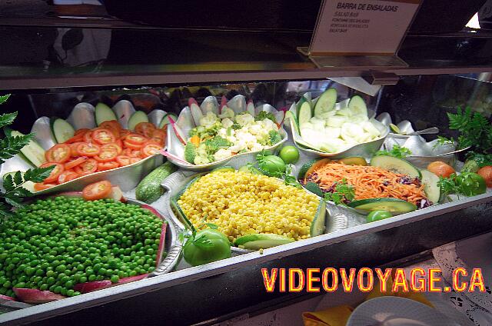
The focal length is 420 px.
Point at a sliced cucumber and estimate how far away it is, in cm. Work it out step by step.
Pixel: (383, 205)
Edge pixels: (348, 204), (416, 207)
Span in pixels = sqrt((416 - 348)^2 + (207 - 204)^2) = 68 px
Real span ≈ 13.1 cm
Depth = focal length * real span / span in pixels = 420 * 13.1 / 68 = 80.9 cm
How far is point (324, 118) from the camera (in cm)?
108.8
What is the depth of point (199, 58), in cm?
52.1
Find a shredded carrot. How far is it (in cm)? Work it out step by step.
Pixel: (367, 181)
Edge pixels: (307, 175), (423, 192)
Span in pixels = sqrt((423 - 307)^2 + (192 - 175)^2) = 117 px
Real span ≈ 25.4 cm
Depth = focal length * real span / span in pixels = 420 * 25.4 / 117 = 91.2 cm
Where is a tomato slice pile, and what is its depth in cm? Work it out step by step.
Pixel: (101, 151)
Edge pixels: (34, 184), (165, 131)
Span in pixels = sqrt((165 - 34)^2 + (184 - 131)^2) = 141 px
Real span ≈ 30.3 cm
Depth = focal length * real span / span in pixels = 420 * 30.3 / 141 = 90.3 cm
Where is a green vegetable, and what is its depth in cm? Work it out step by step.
Pixel: (206, 247)
Edge pixels: (183, 253), (228, 241)
Span in pixels = sqrt((228 - 183)^2 + (253 - 241)^2) = 47 px
Real span ≈ 7.4 cm
Depth = focal length * real span / span in pixels = 420 * 7.4 / 47 = 66.1 cm
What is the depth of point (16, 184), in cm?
70.9
